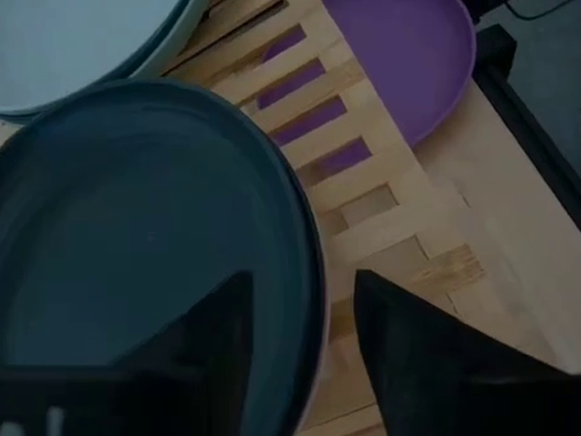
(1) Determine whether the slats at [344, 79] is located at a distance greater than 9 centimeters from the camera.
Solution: Yes.
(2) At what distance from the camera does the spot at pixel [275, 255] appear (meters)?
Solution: 0.135 meters.
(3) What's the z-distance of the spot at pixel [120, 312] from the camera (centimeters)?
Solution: 16.3 centimeters.
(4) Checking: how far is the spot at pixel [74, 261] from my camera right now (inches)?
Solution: 7.2 inches.
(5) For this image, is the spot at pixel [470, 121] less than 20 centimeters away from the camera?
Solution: No.
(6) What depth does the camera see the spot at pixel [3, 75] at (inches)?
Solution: 9.5 inches.
